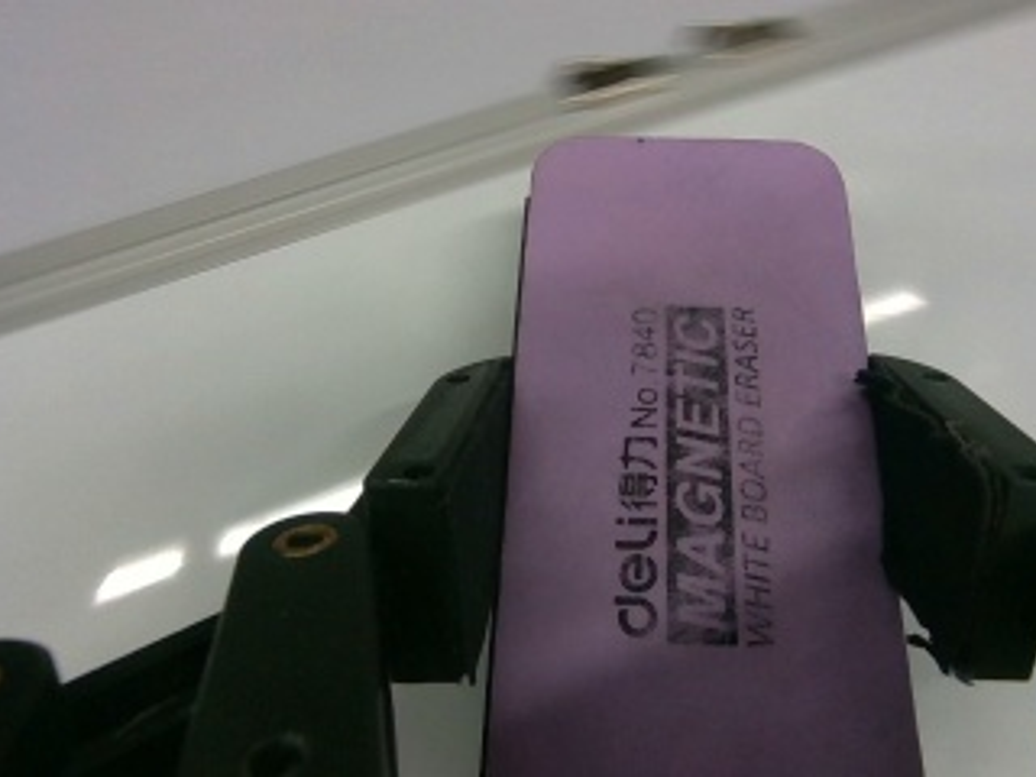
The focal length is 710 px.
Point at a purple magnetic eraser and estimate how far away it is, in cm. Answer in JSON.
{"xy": [700, 655], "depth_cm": 7.7}
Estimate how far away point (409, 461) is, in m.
0.070
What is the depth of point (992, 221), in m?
0.144
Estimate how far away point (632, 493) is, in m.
0.084
